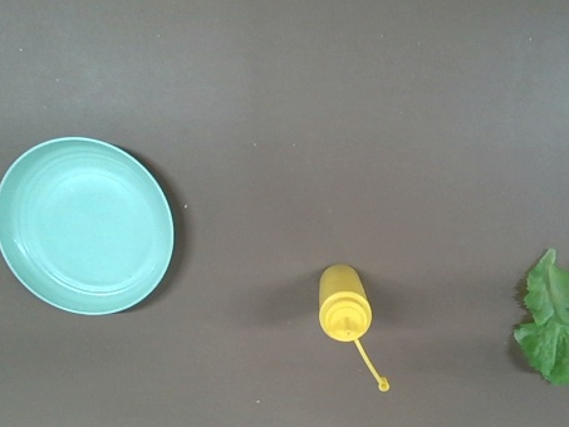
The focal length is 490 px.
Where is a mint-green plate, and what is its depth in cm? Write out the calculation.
Pixel: (83, 215)
Endpoints: (17, 159), (149, 292)
Size in pixels = sqrt((149 - 17)^2 + (292 - 159)^2) = 187 px
Real size ≈ 19.8 cm
Distance = focal length * real size / size in pixels = 490 * 19.8 / 187 = 51.9 cm
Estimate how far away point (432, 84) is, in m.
0.527
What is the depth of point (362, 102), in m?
0.530
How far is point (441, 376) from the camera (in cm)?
60.6
